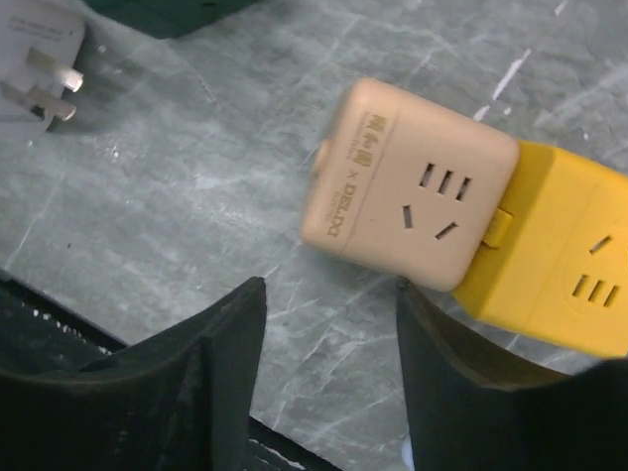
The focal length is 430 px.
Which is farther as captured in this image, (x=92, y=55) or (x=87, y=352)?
(x=87, y=352)

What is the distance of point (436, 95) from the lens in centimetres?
17.9

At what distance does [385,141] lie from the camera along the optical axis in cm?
12.7

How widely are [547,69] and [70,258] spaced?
9.15 inches

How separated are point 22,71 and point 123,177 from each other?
0.179 ft

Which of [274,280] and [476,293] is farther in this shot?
[274,280]

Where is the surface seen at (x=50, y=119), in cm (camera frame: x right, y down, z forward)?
(-11.4, -5.0, 19.4)

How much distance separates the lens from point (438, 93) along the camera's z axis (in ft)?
0.59

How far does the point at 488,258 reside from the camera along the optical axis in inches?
5.29

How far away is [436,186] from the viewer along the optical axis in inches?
5.16

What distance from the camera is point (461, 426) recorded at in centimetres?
5.9

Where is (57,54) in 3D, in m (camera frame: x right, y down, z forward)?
(-0.100, -0.071, 0.175)

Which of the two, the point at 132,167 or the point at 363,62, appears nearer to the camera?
the point at 363,62

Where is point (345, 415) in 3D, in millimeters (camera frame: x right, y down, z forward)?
(17, 93, 222)

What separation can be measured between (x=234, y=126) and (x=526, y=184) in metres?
0.12

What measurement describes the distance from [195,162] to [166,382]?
0.14 m

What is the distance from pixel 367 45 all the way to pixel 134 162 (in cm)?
11.5

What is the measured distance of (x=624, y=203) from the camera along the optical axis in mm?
123

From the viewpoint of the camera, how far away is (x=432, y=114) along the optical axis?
125mm

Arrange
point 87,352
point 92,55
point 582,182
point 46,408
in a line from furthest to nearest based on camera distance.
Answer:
point 87,352 > point 92,55 > point 582,182 > point 46,408

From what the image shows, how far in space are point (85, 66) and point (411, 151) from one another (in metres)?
0.15

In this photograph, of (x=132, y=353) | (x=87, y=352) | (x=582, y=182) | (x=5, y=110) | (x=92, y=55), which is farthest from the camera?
(x=87, y=352)

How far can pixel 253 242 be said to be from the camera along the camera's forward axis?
203mm
